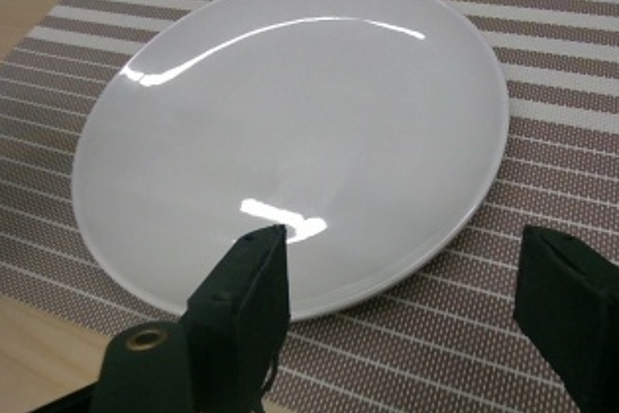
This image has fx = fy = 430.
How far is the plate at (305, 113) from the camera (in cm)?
19.6
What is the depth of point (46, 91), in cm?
25.7
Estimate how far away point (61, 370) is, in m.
0.171
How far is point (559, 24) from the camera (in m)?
0.225
